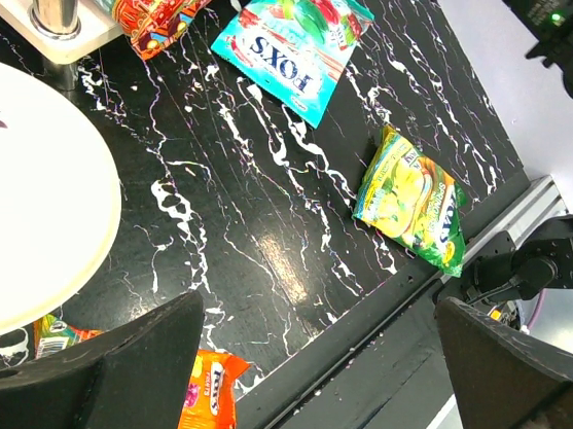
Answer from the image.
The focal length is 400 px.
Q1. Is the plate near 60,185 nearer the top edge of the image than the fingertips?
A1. yes

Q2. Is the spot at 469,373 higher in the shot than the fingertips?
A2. no

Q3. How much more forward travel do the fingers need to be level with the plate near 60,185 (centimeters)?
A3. 15.3

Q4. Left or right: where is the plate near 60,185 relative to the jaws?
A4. left

